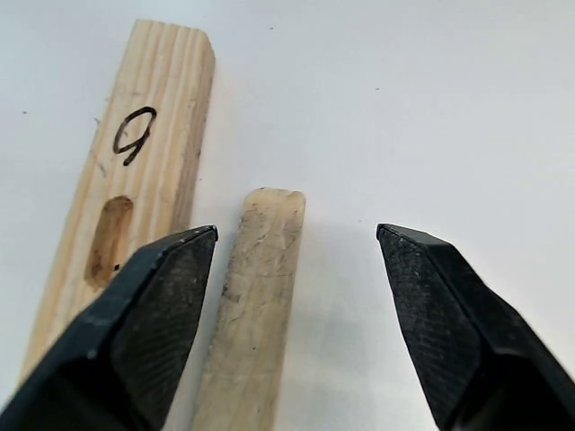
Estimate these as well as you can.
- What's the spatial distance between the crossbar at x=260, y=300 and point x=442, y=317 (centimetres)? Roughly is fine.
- About 6 cm apart.
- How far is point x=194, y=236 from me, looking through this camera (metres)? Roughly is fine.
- Point x=194, y=236 sits about 0.08 m away.
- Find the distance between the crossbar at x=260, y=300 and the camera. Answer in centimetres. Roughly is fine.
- Roughly 10 cm from the viewpoint.
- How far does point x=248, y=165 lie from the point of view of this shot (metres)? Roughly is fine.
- It's roughly 0.14 m from the lens.
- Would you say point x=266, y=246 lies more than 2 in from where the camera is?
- yes
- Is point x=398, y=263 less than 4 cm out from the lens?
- no
